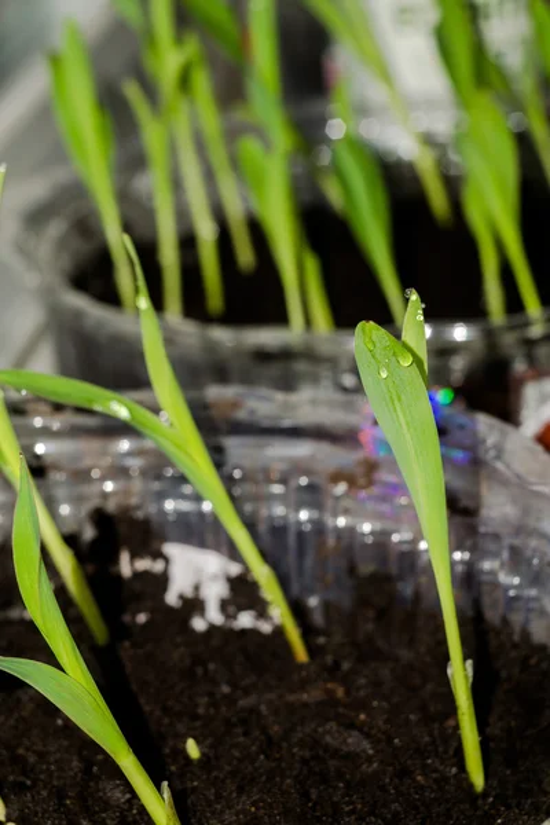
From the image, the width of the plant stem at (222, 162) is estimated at 0.005 m.
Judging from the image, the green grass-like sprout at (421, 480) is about 0.076 m long.
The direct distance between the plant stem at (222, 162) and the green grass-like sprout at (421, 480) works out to 0.221 m.
